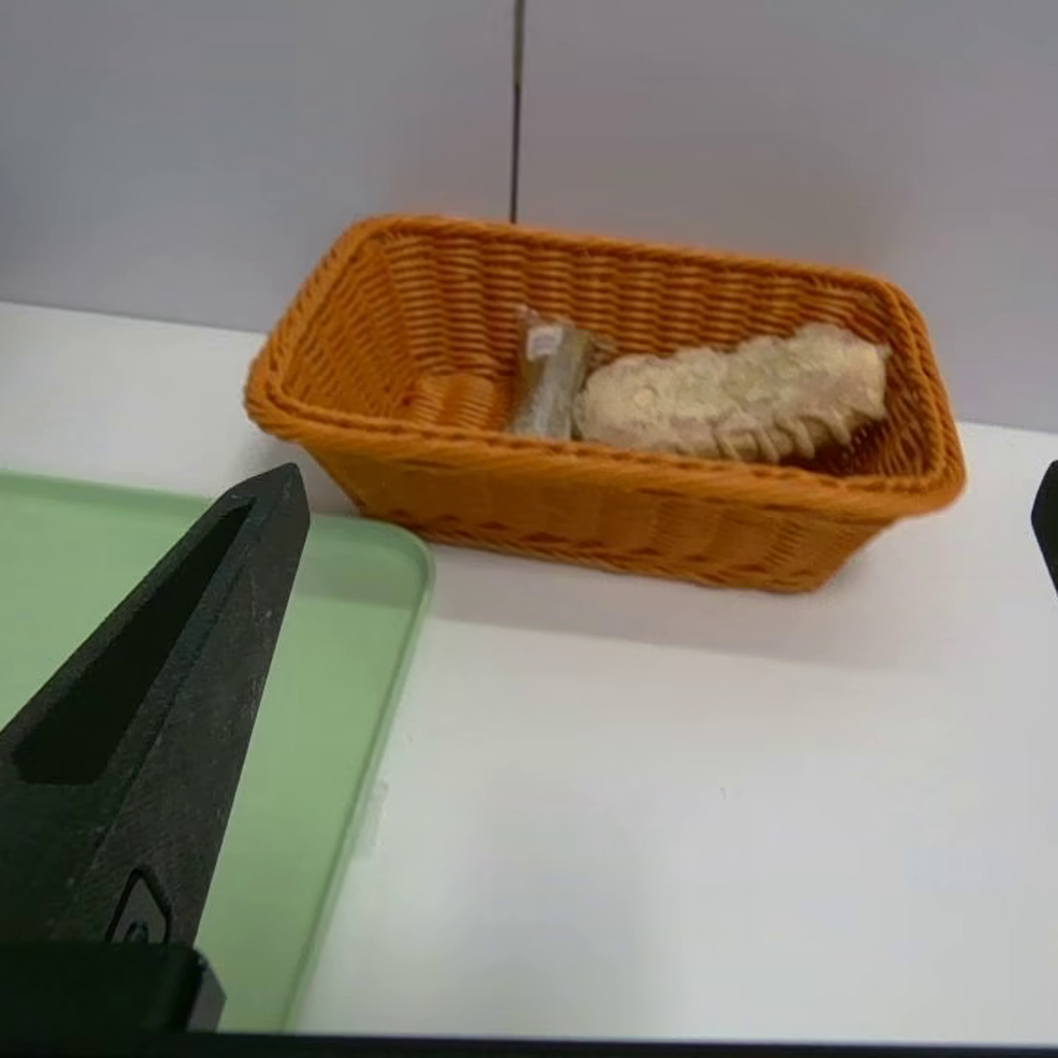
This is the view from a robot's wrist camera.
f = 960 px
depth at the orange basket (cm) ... 49.5
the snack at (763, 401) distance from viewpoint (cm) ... 44.0
